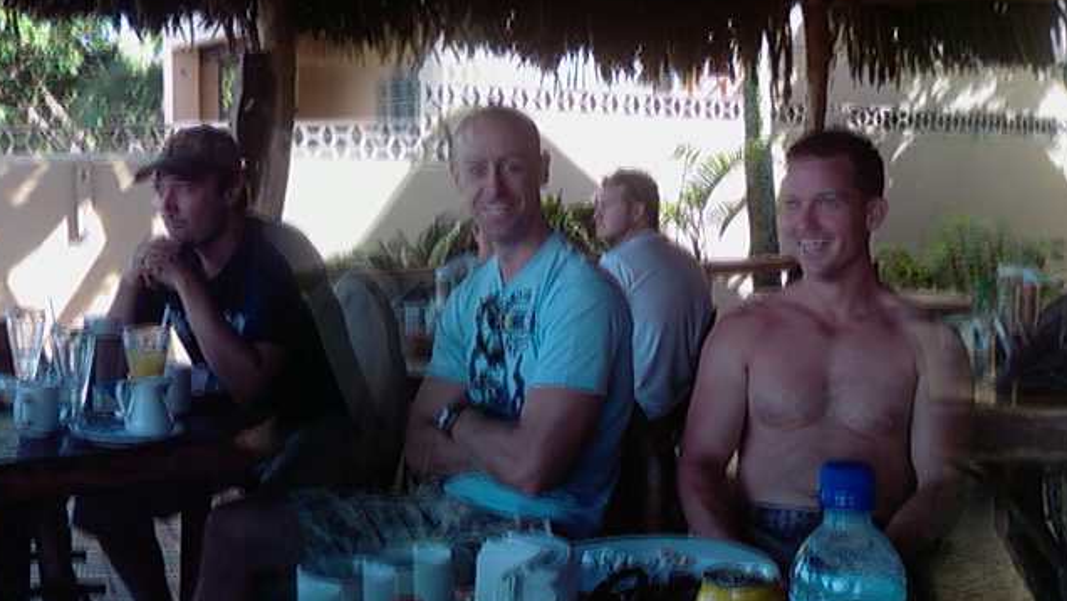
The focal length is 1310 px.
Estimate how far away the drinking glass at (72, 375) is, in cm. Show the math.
Opposite edges: (74, 326), (71, 422)
Actual size: about 25.3 cm
Size in the image = sqrt((74 - 71)^2 + (422 - 326)^2) = 96 px
Distance = focal length * actual size / size in the image = 1310 * 25.3 / 96 = 345.2 cm
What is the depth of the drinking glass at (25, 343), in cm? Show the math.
Opposite edges: (28, 306), (28, 381)
Actual size: about 20.3 cm
Size in the image = 381 - 306 = 75 px
Distance = focal length * actual size / size in the image = 1310 * 20.3 / 75 = 354.6 cm
